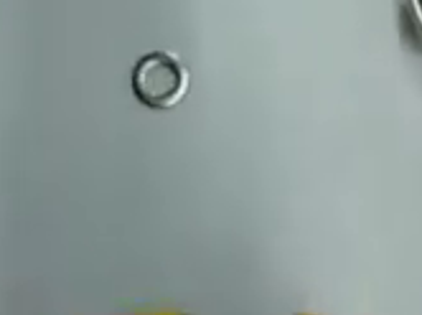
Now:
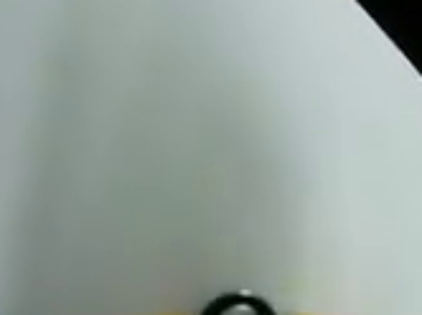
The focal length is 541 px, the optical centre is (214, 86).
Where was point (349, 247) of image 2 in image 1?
[233, 16]
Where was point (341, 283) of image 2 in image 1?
[232, 40]
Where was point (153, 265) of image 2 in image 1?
[99, 47]
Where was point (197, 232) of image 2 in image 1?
[126, 21]
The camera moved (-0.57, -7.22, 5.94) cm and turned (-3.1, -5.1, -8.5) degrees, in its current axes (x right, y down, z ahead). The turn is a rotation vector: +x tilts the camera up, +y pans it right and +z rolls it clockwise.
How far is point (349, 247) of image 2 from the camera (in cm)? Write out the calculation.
Same point in image 1: (233, 16)
Lens distortion: too large to triangulate
Depth by eye ~ 12.7 cm
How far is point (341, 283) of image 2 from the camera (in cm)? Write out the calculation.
Same point in image 1: (232, 40)
Lens distortion: too large to triangulate
Depth by eye ~ 12.4 cm
